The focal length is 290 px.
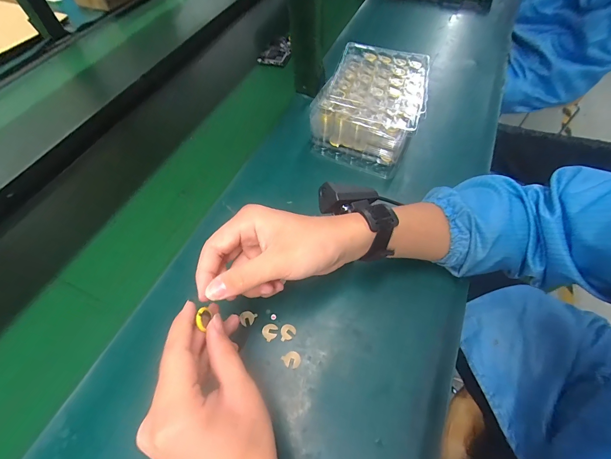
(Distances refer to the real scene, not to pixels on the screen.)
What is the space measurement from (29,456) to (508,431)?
55.6 cm

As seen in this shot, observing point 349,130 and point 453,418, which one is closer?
point 349,130

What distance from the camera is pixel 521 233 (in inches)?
12.59

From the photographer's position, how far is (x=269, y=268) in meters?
0.253

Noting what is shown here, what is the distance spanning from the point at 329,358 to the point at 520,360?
309 millimetres

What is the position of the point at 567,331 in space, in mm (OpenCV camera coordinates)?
(387, 150, 433)

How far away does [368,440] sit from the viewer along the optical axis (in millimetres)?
283

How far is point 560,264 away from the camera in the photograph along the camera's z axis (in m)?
0.307

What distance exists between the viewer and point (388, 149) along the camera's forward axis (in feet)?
1.422

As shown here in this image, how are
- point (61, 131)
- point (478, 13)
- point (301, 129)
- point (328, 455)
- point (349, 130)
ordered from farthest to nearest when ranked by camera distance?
point (61, 131) → point (478, 13) → point (301, 129) → point (349, 130) → point (328, 455)

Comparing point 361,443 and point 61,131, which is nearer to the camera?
point 361,443

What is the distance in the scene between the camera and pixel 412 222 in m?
0.319

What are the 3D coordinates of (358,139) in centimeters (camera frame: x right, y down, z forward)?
(8.2, -13.9, 45.3)

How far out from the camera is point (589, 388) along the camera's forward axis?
0.384m

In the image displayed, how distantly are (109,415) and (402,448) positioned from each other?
0.293 meters

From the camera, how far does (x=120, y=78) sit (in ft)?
2.842

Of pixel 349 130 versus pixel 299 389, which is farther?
pixel 349 130

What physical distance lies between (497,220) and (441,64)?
44.3 centimetres

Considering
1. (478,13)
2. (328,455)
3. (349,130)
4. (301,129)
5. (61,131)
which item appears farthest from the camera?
(61,131)

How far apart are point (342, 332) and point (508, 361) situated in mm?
285

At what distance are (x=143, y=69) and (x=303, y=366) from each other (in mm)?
1013

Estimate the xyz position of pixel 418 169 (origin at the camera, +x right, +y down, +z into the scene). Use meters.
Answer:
(0.174, -0.092, 0.452)

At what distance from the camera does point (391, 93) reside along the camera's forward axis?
0.439m
